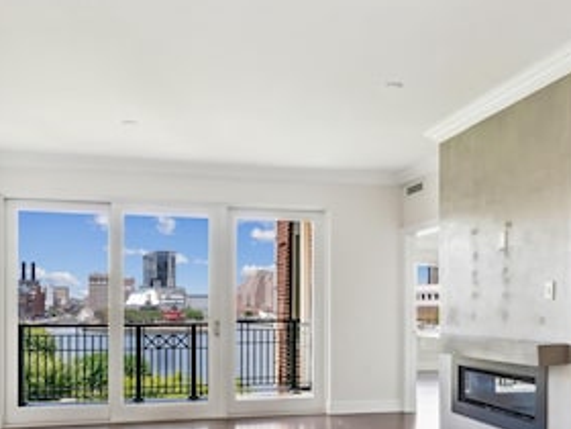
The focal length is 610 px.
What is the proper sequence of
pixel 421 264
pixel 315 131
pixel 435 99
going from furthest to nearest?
pixel 421 264 → pixel 315 131 → pixel 435 99

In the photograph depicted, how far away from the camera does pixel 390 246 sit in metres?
7.27

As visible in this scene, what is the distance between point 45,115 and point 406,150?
132 inches

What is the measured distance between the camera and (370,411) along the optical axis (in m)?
6.89

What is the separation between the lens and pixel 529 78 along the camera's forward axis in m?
4.22

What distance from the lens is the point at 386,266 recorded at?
23.7 feet

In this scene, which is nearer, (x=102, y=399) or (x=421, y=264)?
(x=102, y=399)

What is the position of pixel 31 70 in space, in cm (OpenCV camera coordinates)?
(-165, -91, 409)

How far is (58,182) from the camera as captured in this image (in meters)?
6.40

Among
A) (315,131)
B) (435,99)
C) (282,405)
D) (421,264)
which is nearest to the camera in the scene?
(435,99)

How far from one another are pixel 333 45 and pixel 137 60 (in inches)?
47.5

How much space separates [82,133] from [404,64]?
3018 millimetres

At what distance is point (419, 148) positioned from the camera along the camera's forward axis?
616 cm

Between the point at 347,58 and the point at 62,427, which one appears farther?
the point at 62,427

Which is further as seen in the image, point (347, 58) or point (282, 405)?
point (282, 405)

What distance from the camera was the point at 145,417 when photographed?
629cm

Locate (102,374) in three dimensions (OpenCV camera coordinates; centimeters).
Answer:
(-195, 172, 633)

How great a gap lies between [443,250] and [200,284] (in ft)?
9.00

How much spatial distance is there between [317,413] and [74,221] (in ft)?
11.2

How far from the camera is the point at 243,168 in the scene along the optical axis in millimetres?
6852

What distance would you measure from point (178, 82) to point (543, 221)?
260 cm

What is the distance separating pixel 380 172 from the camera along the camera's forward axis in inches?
286

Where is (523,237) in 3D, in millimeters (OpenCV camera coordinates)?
(1627, 178, 4248)
